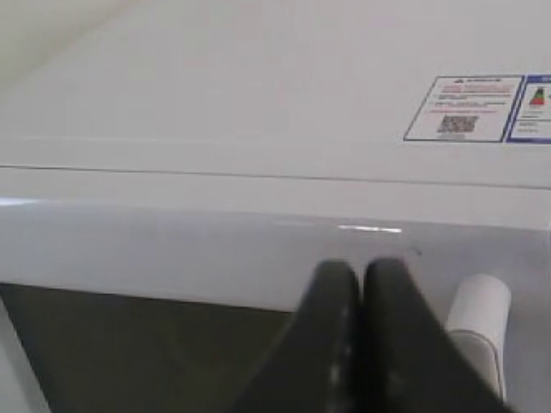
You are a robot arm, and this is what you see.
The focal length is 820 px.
From the lens, the spot at (221, 85) is about 0.473m away.
Of the spot at (500, 239) and the spot at (443, 80), the more remote from the camera is the spot at (443, 80).
The 3D distance between the spot at (443, 80) and the spot at (221, 85) comes to 0.133m.
Seen from the camera, the spot at (226, 189) lies at a depth of 0.367m.
The depth of the spot at (296, 405) is 0.082m.
